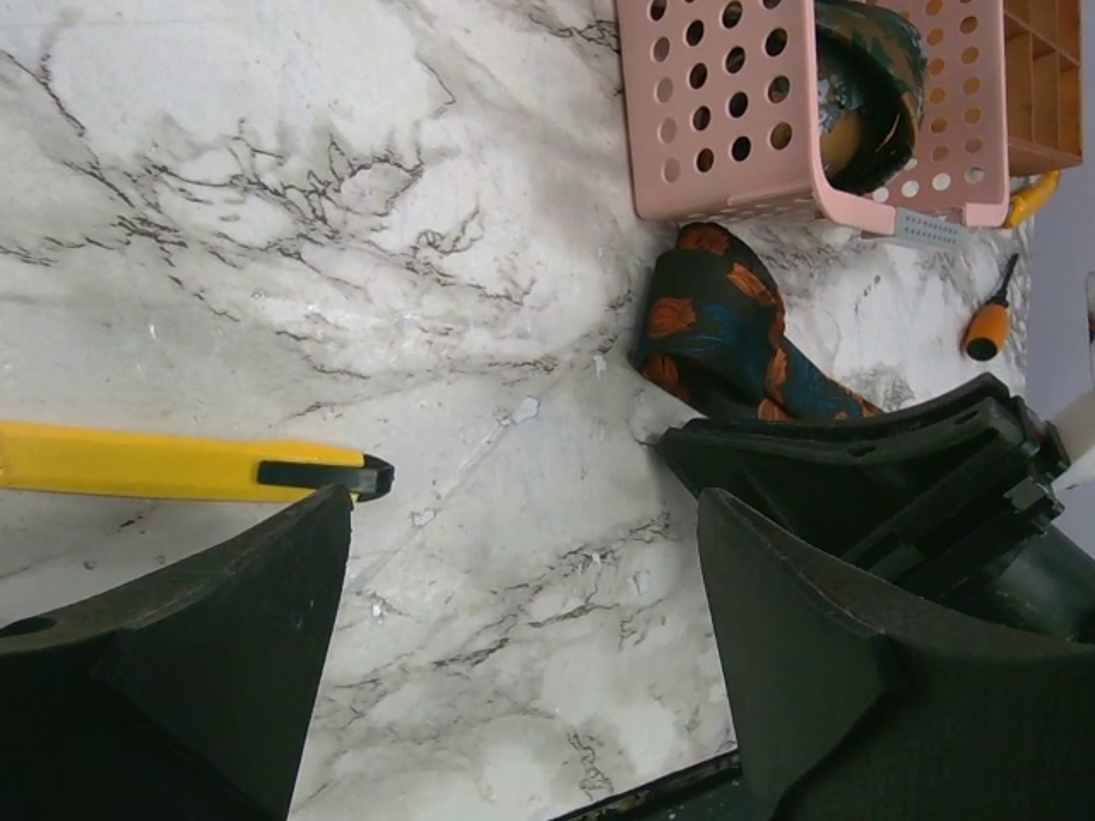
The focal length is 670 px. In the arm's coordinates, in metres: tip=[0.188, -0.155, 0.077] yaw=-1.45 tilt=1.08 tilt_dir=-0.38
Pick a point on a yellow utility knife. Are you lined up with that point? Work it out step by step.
Yellow utility knife: pixel (43, 457)
Spot straight below the gripper: (392, 485)
Gap right in the image ~ -0.080 m
Gap up in the image ~ 0.011 m
Image right, in the arm's axes = (cos(yaw), sin(yaw)) = (cos(-1.45), sin(-1.45)) = (0.121, -0.993)
Image up, in the arm's axes = (-sin(yaw), cos(yaw)) = (0.993, 0.121)
Move = gap right * image right + gap up * image up = -0.080 * (0.121, -0.993) + 0.011 * (0.993, 0.121) = (0.001, 0.081) m
Goal = tip + move = (0.188, -0.155) + (0.001, 0.081) = (0.189, -0.074) m
Length of the move = sqrt(0.001**2 + 0.081**2) = 0.081 m
Lined up (within 0.02 m)? 0.081 >= 0.02, so no
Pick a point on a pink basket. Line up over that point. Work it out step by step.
Pink basket: pixel (724, 141)
Spot straight below the gripper: (392, 485)
Gap right in the image ~ 0.109 m
Gap up in the image ~ 0.118 m
Image right, in the arm's axes = (cos(yaw), sin(yaw)) = (cos(-1.45), sin(-1.45)) = (0.121, -0.993)
Image up, in the arm's axes = (-sin(yaw), cos(yaw)) = (0.993, 0.121)
Move = gap right * image right + gap up * image up = 0.109 * (0.121, -0.993) + 0.118 * (0.993, 0.121) = (0.130, -0.094) m
Goal = tip + move = (0.188, -0.155) + (0.130, -0.094) = (0.318, -0.249) m
Length of the move = sqrt(0.130**2 + (-0.094)**2) = 0.160 m
Already lined up (within 0.02 m)? 0.160 >= 0.02, so no
